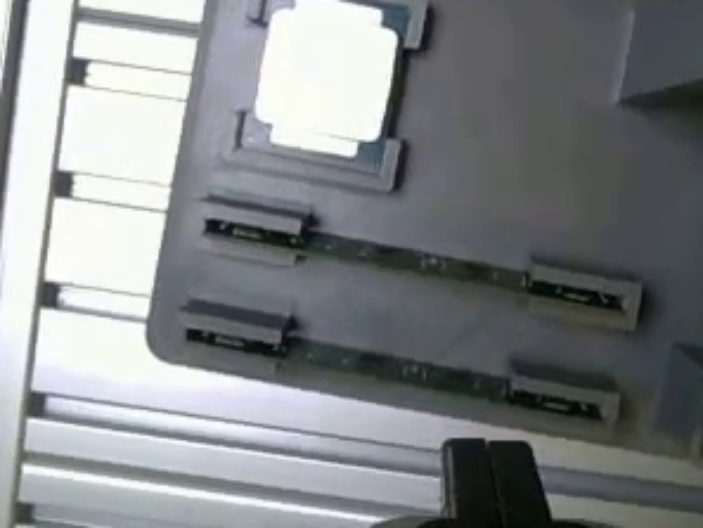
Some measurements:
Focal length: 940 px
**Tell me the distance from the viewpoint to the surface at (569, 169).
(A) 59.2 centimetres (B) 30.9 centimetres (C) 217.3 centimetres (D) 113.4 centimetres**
B

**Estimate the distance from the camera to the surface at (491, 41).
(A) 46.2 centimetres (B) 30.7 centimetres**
B

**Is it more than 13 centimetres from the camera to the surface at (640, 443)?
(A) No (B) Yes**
B

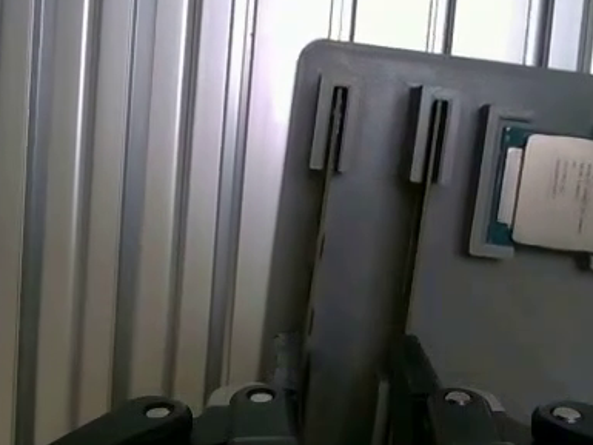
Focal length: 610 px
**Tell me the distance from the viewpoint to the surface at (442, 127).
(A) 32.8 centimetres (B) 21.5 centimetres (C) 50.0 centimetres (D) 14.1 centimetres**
B

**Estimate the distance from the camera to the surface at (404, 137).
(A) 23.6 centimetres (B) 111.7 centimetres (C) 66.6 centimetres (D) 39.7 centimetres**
A

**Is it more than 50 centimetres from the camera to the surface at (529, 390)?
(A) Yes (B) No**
B

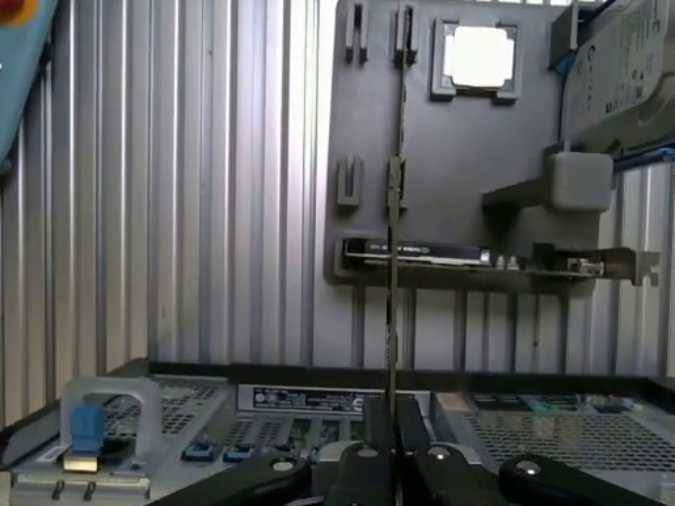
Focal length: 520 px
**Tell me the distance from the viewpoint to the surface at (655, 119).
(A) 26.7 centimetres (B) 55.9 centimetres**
A

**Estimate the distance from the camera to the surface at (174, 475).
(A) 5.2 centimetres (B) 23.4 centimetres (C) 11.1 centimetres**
B

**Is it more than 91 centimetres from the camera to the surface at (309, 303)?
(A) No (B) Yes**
A

